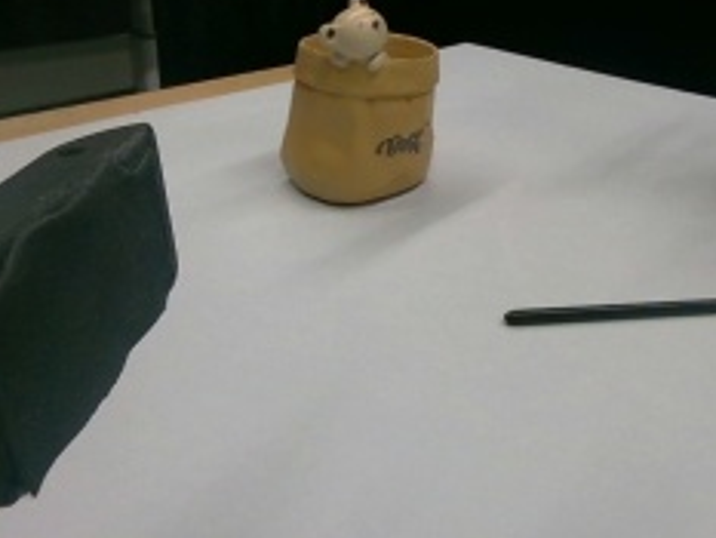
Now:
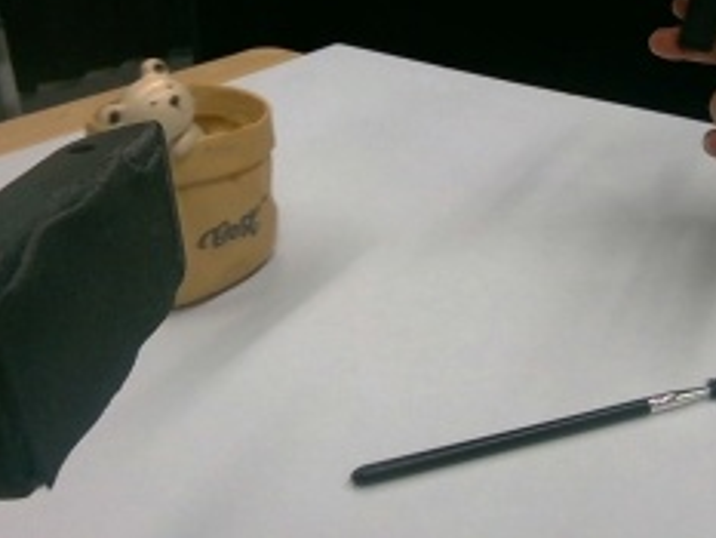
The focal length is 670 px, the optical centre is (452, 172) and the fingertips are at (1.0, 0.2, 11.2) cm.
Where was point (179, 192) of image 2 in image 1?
[366, 104]
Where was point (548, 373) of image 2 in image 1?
[662, 281]
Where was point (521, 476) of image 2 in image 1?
[646, 336]
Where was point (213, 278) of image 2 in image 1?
[381, 183]
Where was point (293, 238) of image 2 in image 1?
[439, 171]
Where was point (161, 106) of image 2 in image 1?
[366, 27]
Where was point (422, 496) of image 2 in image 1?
[562, 338]
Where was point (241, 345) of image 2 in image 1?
[403, 234]
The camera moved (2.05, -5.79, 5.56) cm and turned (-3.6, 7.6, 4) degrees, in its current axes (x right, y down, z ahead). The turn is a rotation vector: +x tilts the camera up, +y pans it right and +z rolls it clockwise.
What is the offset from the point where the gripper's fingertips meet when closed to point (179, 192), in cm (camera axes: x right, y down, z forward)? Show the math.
In image 1: (366, 104)
Lens distortion: small
Without the rotation = (366, 104) rotated by (3.6, -7.6, -4) degrees = (266, 68)
Parallax in y = 68 - 192 = -124 px
Pixels from centre = 68 - 172 = -104 px
Depth = (focal length * move down - pixels from centre * move ahead) / parallax = (670 * (-5.79) - (-104) * 5.56) / (-124) = (-3879.3 - (-578.24)) / (-124) = -3301.06 / (-124) = 26.6 cm
Right of the camera = (x - centre x) * depth / focal length = (179 - 452) * 26.6 / 670 = -10.8 cm
Down from the camera = (y - centre y) * depth / focal length = (192 - 172) * 26.6 / 670 = 0.8 cm
From the fingertips = (right, down, depth) - fingertips = (-10.8, 0.8, 26.6) - (1.0, 0.2, 11.2) = (-11.8, 0.6, 15.4) cm
Would closing now pinch that exact spot? no
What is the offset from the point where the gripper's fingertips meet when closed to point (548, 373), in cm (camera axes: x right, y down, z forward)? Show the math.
In image 1: (662, 281)
Lens distortion: small
Without the rotation = (662, 281) rotated by (3.6, -7.6, -4) degrees = (572, 224)
Parallax in y = 224 - 373 = -149 px
Pixels from centre = 224 - 172 = 52 px
Depth = (focal length * move down - pixels from centre * move ahead) / parallax = (670 * (-5.79) - 52 * 5.56) / (-149) = (-3879.3 - 289.12) / (-149) = -4168.42 / (-149) = 28.0 cm
Right of the camera = (x - centre x) * depth / focal length = (548 - 452) * 28.0 / 670 = 4.0 cm
Down from the camera = (y - centre y) * depth / focal length = (373 - 172) * 28.0 / 670 = 8.4 cm
From the fingertips = (right, down, depth) - fingertips = (4.0, 8.4, 28.0) - (1.0, 0.2, 11.2) = (3.0, 8.2, 16.8) cm
Would closing now pinch that exact spot? no
